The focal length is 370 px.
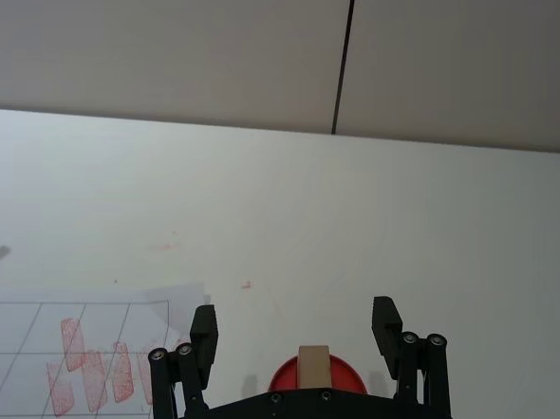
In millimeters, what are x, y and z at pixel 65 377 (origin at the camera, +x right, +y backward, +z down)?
(-144, -249, 114)

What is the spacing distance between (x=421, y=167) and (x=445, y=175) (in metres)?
0.027

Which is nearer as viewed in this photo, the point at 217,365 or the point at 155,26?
the point at 217,365

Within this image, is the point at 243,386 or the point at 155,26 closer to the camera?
the point at 243,386

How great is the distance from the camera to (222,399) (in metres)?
0.246

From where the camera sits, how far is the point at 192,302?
289 mm

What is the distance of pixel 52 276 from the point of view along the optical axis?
0.301 m

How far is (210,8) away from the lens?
15.34 inches

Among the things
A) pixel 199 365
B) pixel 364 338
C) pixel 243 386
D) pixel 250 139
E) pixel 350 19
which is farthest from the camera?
pixel 250 139

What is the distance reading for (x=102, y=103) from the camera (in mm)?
466

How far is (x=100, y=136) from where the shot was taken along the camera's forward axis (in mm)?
425

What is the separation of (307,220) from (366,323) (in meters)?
0.113

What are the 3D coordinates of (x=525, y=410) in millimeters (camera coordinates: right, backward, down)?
(169, -248, 139)

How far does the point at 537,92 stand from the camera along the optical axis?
0.415 metres

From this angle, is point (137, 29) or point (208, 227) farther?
point (137, 29)

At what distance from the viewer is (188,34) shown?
408 millimetres

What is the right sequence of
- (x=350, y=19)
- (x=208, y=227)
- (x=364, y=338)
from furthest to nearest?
(x=350, y=19)
(x=208, y=227)
(x=364, y=338)

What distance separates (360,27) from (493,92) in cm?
17.2

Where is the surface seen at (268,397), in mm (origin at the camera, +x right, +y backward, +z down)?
(-3, -109, 56)

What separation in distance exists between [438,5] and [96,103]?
1.329ft

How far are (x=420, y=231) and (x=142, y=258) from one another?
0.254m

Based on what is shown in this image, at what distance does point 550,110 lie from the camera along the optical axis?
1.399ft

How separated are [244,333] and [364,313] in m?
0.095
